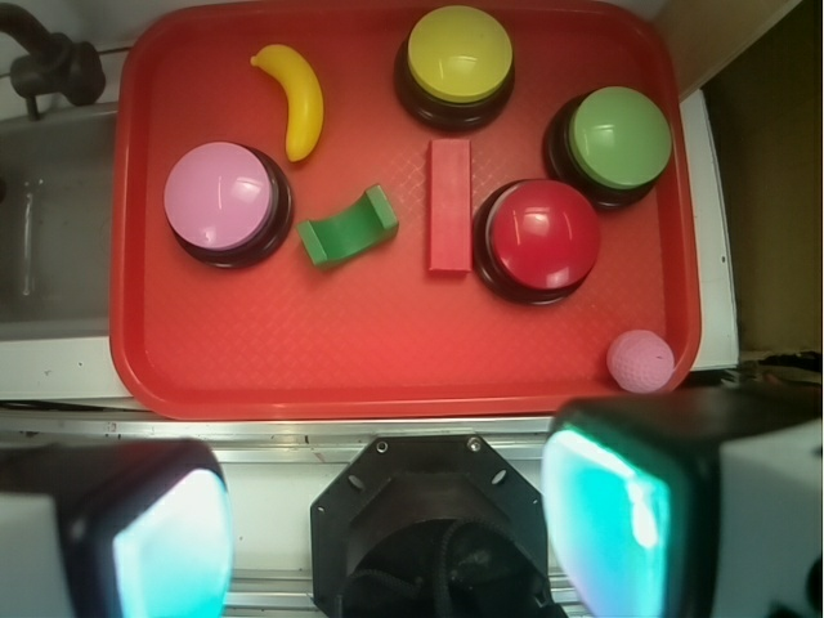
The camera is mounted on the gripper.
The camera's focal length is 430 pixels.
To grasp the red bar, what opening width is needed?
Around 2.8 cm
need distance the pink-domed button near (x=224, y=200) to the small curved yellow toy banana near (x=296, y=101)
Around 8.6 cm
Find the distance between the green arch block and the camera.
Around 28.8 cm
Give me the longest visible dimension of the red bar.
Around 9.2 cm
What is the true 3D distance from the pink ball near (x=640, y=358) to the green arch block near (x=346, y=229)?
Around 21.4 cm
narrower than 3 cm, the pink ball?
Nope
